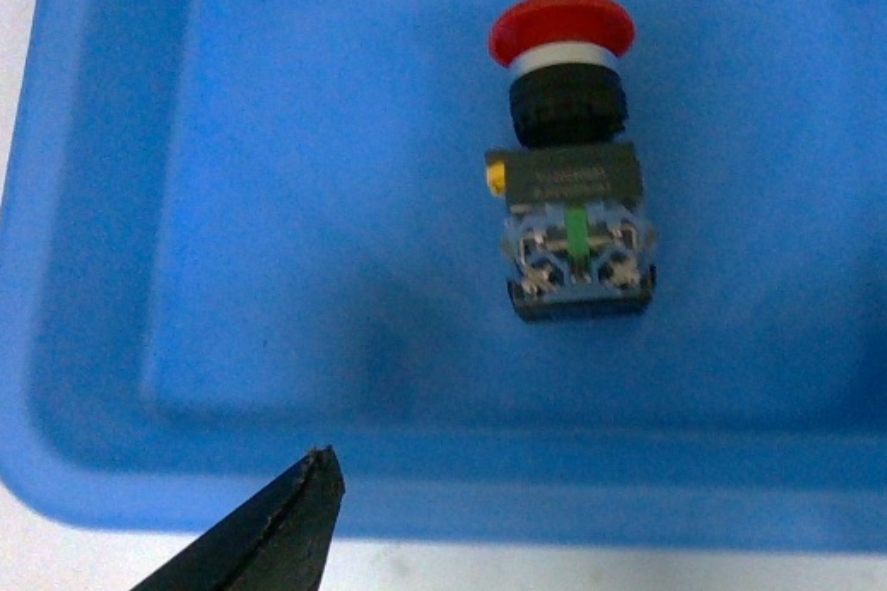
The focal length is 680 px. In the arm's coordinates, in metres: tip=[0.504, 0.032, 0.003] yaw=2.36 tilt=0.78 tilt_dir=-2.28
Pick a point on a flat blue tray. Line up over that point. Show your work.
Flat blue tray: pixel (253, 238)
Spot straight below the gripper: (592, 470)
Error right in the image ≈ -0.102 m
Error up in the image ≈ 0.068 m
Image right, in the arm's axes = (cos(yaw), sin(yaw)) = (cos(2.36), sin(2.36)) = (-0.710, 0.704)
Image up, in the arm's axes = (-sin(yaw), cos(yaw)) = (-0.704, -0.710)
Move = error right · image right + error up · image up = -0.102 · (-0.710, 0.704) + 0.068 · (-0.704, -0.710) = (0.025, -0.120) m
Target = tip + move = (0.504, 0.032) + (0.025, -0.120) = (0.529, -0.088) m
Length of the move = √(0.025² + (-0.120)²) = 0.123 m
Lined up before the move (within 0.02 m)? 0.123 ≥ 0.02, so no
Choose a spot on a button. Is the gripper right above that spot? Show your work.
Button: pixel (569, 166)
Spot straight below the gripper: (592, 470)
Error right in the image ≈ -0.007 m
Error up in the image ≈ 0.075 m
Image right, in the arm's axes = (cos(yaw), sin(yaw)) = (cos(2.36), sin(2.36)) = (-0.710, 0.704)
Image up, in the arm's axes = (-sin(yaw), cos(yaw)) = (-0.704, -0.710)
Move = error right · image right + error up · image up = -0.007 · (-0.710, 0.704) + 0.075 · (-0.704, -0.710) = (-0.048, -0.058) m
Target = tip + move = (0.504, 0.032) + (-0.048, -0.058) = (0.456, -0.026) m
Length of the move = √((-0.048)² + (-0.058)²) = 0.075 m
Lined up (within 0.02 m)? 0.075 ≥ 0.02, so no
